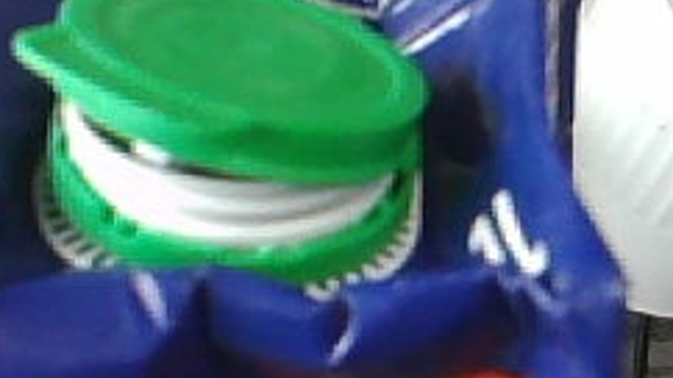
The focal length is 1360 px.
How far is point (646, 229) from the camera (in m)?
0.323
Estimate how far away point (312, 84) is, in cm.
10.0
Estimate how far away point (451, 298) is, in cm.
8.8
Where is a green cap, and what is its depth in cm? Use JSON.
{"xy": [243, 79], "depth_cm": 9.8}
